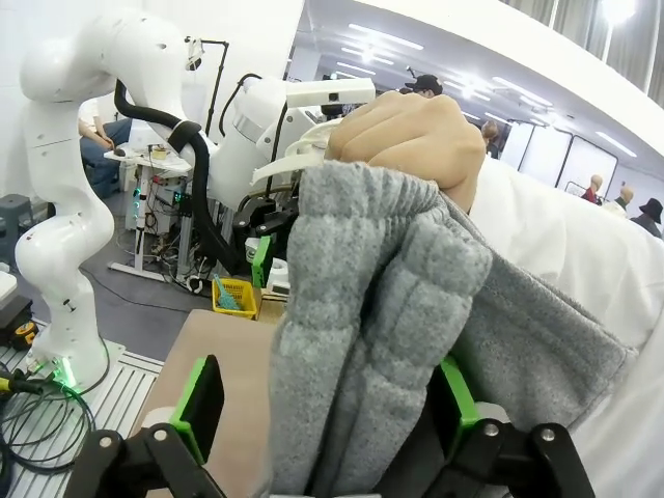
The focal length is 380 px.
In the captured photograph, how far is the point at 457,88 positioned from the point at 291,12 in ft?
12.158

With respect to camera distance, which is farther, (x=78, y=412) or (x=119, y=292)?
(x=119, y=292)

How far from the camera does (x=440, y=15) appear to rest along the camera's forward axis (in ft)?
10.582

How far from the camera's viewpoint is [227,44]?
2.059m

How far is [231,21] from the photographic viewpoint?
3229 mm

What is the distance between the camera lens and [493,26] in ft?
10.531

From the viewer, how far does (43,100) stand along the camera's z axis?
423 mm

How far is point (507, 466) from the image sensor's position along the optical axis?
0.083 meters

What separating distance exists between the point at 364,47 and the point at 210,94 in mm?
4225

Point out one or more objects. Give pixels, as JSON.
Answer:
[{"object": "gathered waistband", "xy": [382, 191]}]

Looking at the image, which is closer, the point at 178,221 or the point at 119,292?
the point at 119,292

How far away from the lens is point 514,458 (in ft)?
0.270

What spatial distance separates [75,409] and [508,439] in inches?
33.12

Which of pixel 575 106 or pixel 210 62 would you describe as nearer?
pixel 210 62

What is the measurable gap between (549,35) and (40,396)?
480.6 cm

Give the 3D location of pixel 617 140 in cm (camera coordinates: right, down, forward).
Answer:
(426.0, -176.3, 427.3)

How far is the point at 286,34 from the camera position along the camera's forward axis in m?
3.340

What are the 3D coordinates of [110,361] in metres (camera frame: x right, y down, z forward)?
(-0.536, 0.248, 0.775)
